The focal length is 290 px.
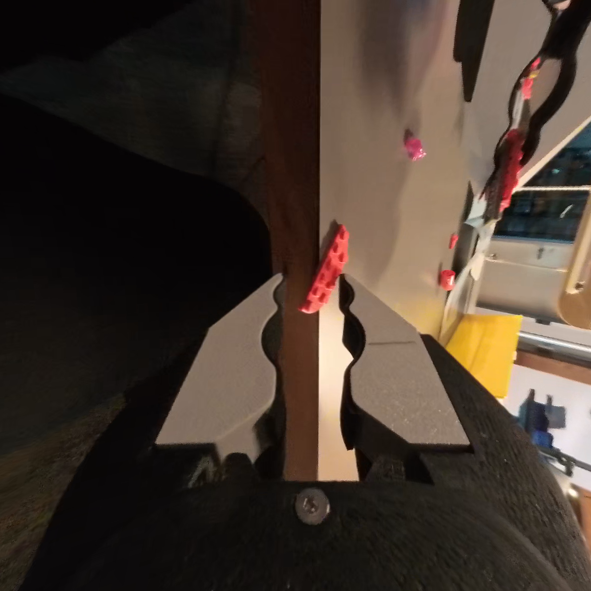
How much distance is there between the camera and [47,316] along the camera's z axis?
0.142 metres

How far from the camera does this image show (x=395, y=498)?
49 millimetres

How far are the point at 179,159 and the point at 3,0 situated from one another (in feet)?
1.867

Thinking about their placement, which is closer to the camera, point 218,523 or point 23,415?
point 218,523

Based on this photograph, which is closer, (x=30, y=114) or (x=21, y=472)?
(x=30, y=114)

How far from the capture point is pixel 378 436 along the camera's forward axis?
66 millimetres

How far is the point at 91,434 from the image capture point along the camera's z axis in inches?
27.92

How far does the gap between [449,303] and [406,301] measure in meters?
0.229

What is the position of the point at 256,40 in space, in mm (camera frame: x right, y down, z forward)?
(-15, -107, 127)

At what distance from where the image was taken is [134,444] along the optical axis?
6.6cm

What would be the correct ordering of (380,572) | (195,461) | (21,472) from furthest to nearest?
(21,472) > (195,461) > (380,572)

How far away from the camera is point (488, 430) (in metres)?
0.062

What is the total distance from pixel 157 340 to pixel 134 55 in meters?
0.611

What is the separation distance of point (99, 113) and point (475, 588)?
0.710 meters

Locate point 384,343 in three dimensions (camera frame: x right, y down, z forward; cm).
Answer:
(2.8, 1.5, 8.9)

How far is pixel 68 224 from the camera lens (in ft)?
0.474

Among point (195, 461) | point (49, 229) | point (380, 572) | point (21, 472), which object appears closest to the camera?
point (380, 572)

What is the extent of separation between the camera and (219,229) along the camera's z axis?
0.686 ft

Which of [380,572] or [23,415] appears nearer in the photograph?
[380,572]

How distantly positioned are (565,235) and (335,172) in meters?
5.086

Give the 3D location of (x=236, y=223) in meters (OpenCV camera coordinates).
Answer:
(-0.041, -0.053, 0.220)

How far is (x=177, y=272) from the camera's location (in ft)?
0.626

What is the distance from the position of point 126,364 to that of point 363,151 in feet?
0.594
